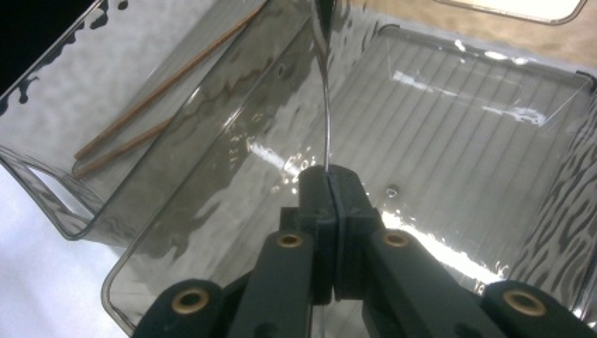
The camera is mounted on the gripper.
### Is point (88, 166) at a shallower depth than point (524, 140)? True or false?
false

### camera to point (486, 193) distance pls
(Unit: cm) Roughly is fine. Just the number.
18

### Is it the case that point (528, 262) is closer to the camera than point (20, 86)? True or false?
true

### depth of point (359, 35)
(Unit: cm) Roughly is fine. Just the number.
23

